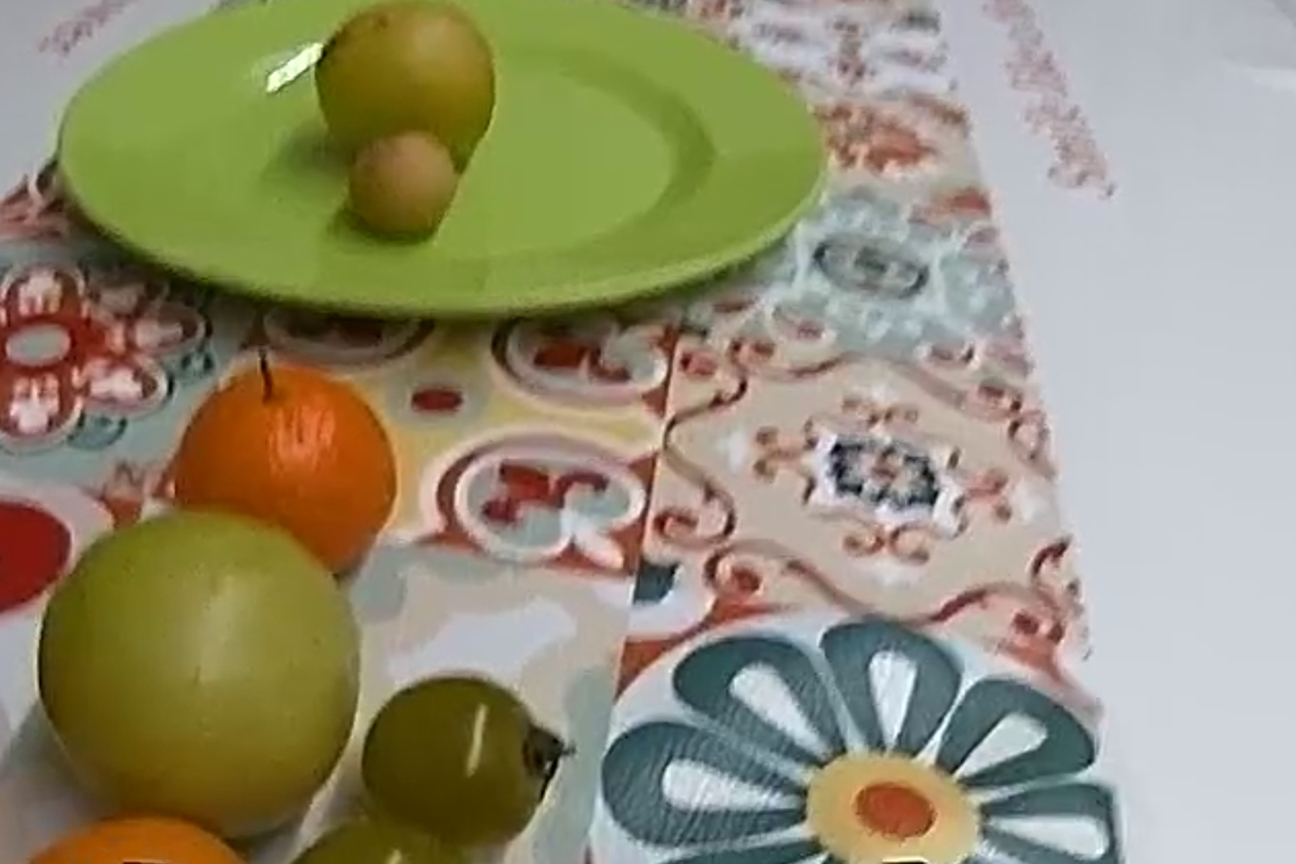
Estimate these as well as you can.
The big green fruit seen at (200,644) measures 4.7 centimeters across.
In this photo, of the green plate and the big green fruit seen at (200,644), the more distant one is the green plate.
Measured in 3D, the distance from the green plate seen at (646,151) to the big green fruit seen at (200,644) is 25.0 centimeters.
